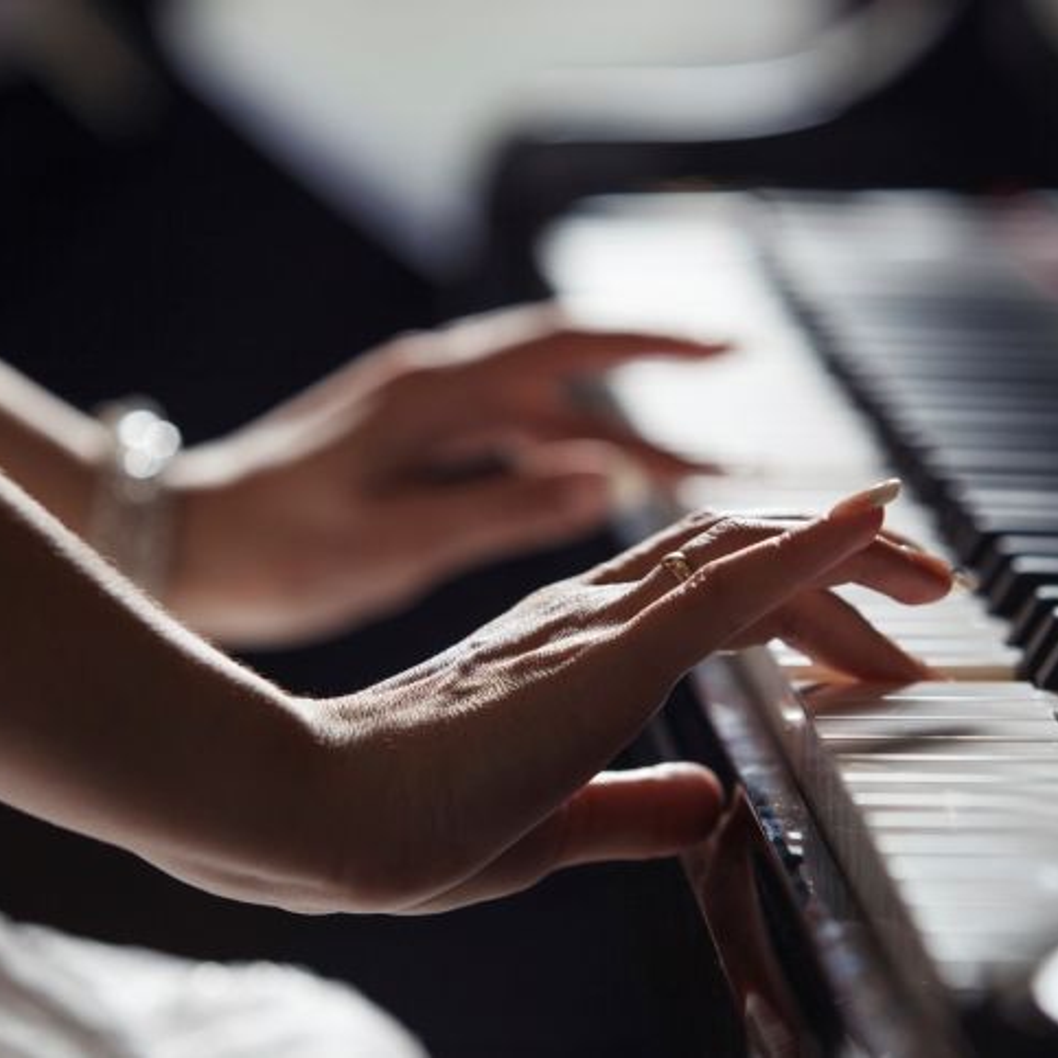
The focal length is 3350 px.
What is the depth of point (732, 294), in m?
1.003
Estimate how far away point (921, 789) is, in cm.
62.3
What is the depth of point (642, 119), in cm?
114.0
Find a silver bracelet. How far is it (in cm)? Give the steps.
Position in the image: (136, 491)
Edges: (134, 397), (136, 583)
Size in the image = √((136 - 134)² + (583 - 397)²) = 186 px
Real size ≈ 5.4 cm
Distance from the camera = focal length · real size / size in the image = 3350 · 5.4 / 186 = 97.3 cm
